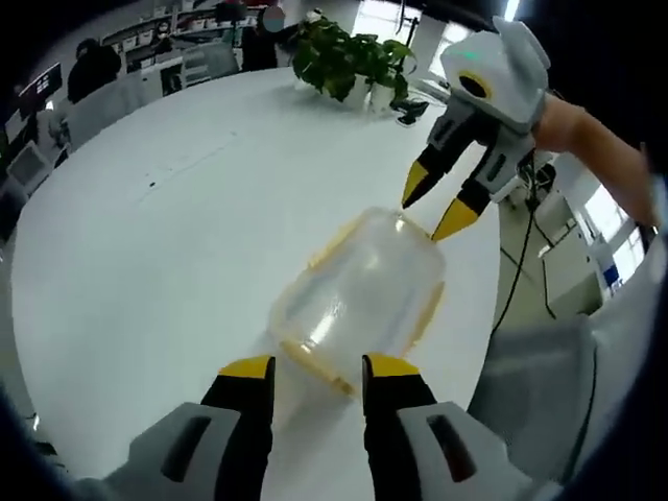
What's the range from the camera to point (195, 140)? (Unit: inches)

14.5 in

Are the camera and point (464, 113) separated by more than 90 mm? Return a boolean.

True

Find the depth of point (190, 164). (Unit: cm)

32.3 cm

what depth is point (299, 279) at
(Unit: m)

0.248 m

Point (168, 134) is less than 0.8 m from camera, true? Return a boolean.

True

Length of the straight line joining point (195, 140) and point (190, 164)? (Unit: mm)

98 mm

